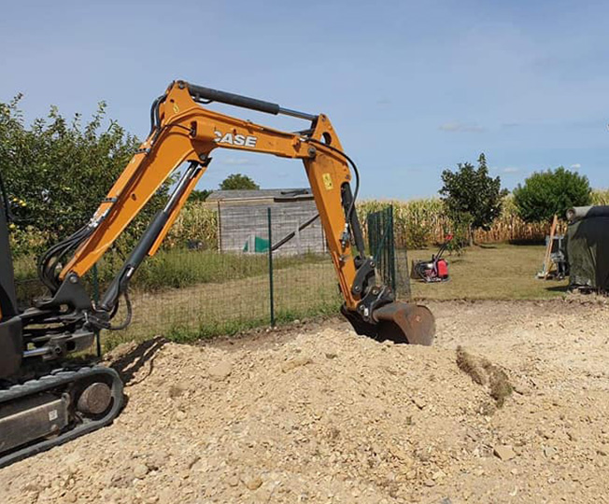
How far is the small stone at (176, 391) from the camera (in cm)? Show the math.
Edges: (168, 391), (184, 391)
Physical span ≈ 16.6 cm
Apparent span = 184 - 168 = 16 px
Focal length ≈ 610 px
Depth = focal length * physical span / apparent span = 610 * 16.6 / 16 = 632.9 cm
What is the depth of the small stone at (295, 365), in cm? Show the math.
Edges: (281, 370), (312, 359)
Physical span ≈ 33.1 cm
Apparent span = sqrt((312 - 281)^2 + (370 - 359)^2) = 33 px
Depth = focal length * physical span / apparent span = 610 * 33.1 / 33 = 611.8 cm
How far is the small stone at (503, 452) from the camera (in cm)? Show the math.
Edges: (493, 453), (515, 453)
Physical span ≈ 18.1 cm
Apparent span = 515 - 493 = 22 px
Depth = focal length * physical span / apparent span = 610 * 18.1 / 22 = 501.9 cm
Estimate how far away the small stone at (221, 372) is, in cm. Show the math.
Edges: (208, 370), (231, 370)
Physical span ≈ 25.0 cm
Apparent span = 231 - 208 = 23 px
Depth = focal length * physical span / apparent span = 610 * 25.0 / 23 = 663.0 cm
